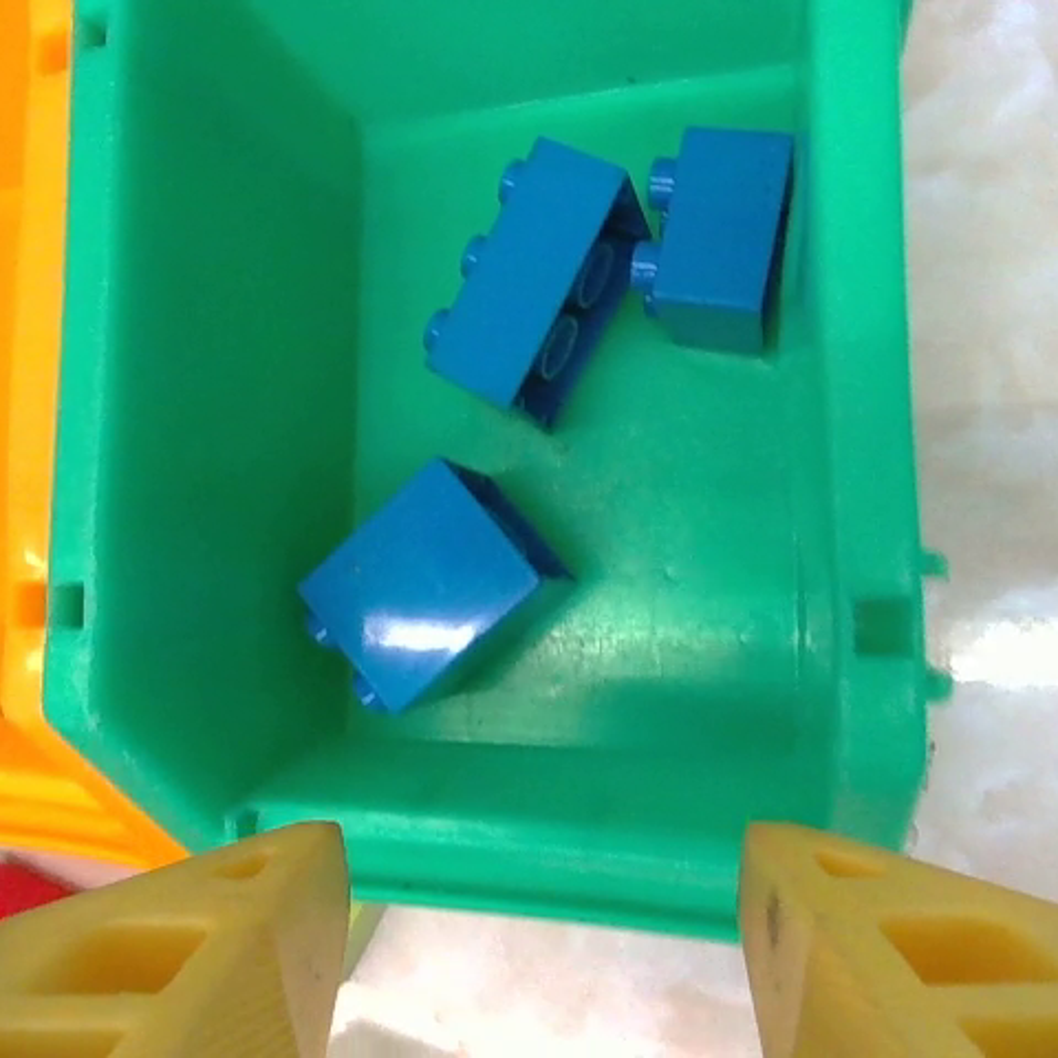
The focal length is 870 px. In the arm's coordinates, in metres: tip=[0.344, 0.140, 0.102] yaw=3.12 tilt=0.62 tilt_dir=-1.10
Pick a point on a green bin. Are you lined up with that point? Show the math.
Green bin: at (289, 159)
Spot straight below the gripper: (666, 755)
Error right in the picture ~ -0.071 m
Error up in the picture ~ 0.120 m
Picture right, in the arm's axes = (cos(yaw), sin(yaw)) = (cos(3.12), sin(3.12)) = (-1.000, 0.022)
Picture up, in the arm's axes = (-sin(yaw), cos(yaw)) = (-0.022, -1.000)
Move = error right * picture right + error up * picture up = -0.071 * (-1.000, 0.022) + 0.120 * (-0.022, -1.000) = (0.068, -0.122) m
Target = tip + move = (0.344, 0.140) + (0.068, -0.122) = (0.412, 0.018) m
Length of the move = sqrt(0.068**2 + (-0.122)**2) = 0.140 m
Lined up (within 0.02 m)? 0.140 >= 0.02, so no
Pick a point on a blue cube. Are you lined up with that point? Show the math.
Blue cube: at (706, 281)
Spot straight below the gripper: (666, 755)
Error right in the picture ~ 0.012 m
Error up in the picture ~ 0.085 m
Picture right, in the arm's axes = (cos(yaw), sin(yaw)) = (cos(3.12), sin(3.12)) = (-1.000, 0.022)
Picture up, in the arm's axes = (-sin(yaw), cos(yaw)) = (-0.022, -1.000)
Move = error right * picture right + error up * picture up = 0.012 * (-1.000, 0.022) + 0.085 * (-0.022, -1.000) = (-0.014, -0.085) m
Target = tip + move = (0.344, 0.140) + (-0.014, -0.085) = (0.330, 0.055) m
Length of the move = sqrt((-0.014)**2 + (-0.085)**2) = 0.086 m
Lined up (within 0.02 m)? 0.086 >= 0.02, so no
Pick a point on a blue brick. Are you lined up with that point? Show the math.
Blue brick: at (525, 320)
Spot straight below the gripper: (666, 755)
Error right in the picture ~ -0.021 m
Error up in the picture ~ 0.081 m
Picture right, in the arm's axes = (cos(yaw), sin(yaw)) = (cos(3.12), sin(3.12)) = (-1.000, 0.022)
Picture up, in the arm's axes = (-sin(yaw), cos(yaw)) = (-0.022, -1.000)
Move = error right * picture right + error up * picture up = -0.021 * (-1.000, 0.022) + 0.081 * (-0.022, -1.000) = (0.019, -0.081) m
Target = tip + move = (0.344, 0.140) + (0.019, -0.081) = (0.363, 0.059) m
Length of the move = sqrt(0.019**2 + (-0.081)**2) = 0.083 m
Lined up (within 0.02 m)? 0.083 >= 0.02, so no
